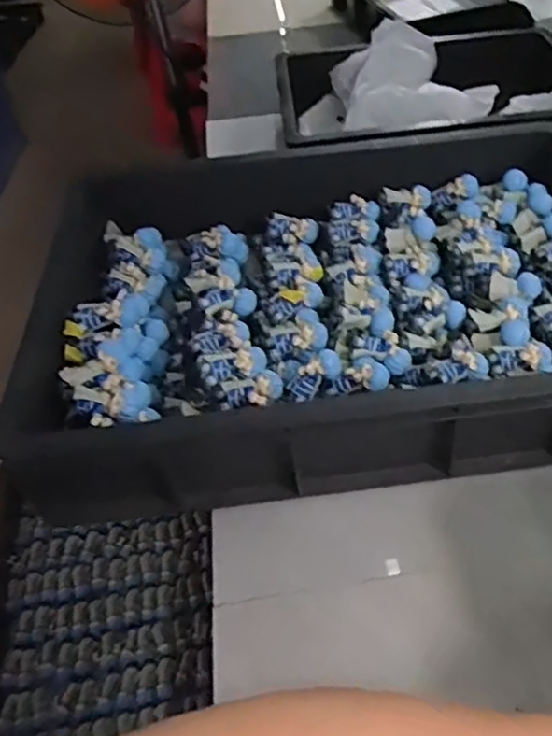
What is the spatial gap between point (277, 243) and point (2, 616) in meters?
0.831

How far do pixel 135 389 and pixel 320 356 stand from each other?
170mm

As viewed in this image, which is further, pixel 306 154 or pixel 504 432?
pixel 306 154

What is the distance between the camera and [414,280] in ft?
2.307

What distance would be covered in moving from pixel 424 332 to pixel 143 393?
0.896 ft

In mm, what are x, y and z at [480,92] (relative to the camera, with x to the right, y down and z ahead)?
(293, -397, 901)

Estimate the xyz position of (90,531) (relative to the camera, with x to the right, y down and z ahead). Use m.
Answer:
(-0.325, 0.285, 1.252)

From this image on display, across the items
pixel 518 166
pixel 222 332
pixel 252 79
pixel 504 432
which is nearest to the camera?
pixel 504 432

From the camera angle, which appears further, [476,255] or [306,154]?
[306,154]

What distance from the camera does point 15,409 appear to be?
0.566 meters

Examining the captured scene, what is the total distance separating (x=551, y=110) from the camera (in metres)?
0.850

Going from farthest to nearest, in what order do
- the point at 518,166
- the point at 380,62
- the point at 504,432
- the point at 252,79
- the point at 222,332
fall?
the point at 252,79 → the point at 380,62 → the point at 518,166 → the point at 222,332 → the point at 504,432

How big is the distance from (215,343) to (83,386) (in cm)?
12.3

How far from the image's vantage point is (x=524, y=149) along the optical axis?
2.447ft

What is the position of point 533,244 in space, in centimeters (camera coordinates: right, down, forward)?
(28.8, -14.0, 70.7)

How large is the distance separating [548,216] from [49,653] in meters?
1.005

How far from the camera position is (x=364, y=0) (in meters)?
1.256

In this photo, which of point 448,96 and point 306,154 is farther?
point 448,96

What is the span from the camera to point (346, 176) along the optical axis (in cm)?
77.7

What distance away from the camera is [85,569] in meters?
1.215

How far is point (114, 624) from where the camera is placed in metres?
1.147

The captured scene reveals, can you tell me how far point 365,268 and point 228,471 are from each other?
274 mm

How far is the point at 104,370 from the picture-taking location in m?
0.605
